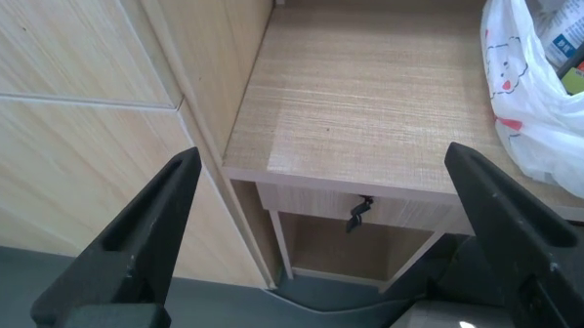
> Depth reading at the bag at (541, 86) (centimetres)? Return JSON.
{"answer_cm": 27.5}
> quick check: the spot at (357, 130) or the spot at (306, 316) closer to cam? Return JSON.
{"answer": "spot at (357, 130)"}
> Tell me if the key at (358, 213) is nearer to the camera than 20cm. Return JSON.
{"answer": false}
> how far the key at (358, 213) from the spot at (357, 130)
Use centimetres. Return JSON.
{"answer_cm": 9.6}
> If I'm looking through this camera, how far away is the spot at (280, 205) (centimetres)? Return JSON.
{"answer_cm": 43.7}
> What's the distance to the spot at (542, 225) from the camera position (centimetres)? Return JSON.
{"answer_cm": 8.7}
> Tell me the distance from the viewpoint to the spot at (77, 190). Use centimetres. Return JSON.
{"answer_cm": 41.4}
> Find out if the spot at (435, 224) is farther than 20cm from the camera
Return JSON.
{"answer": true}
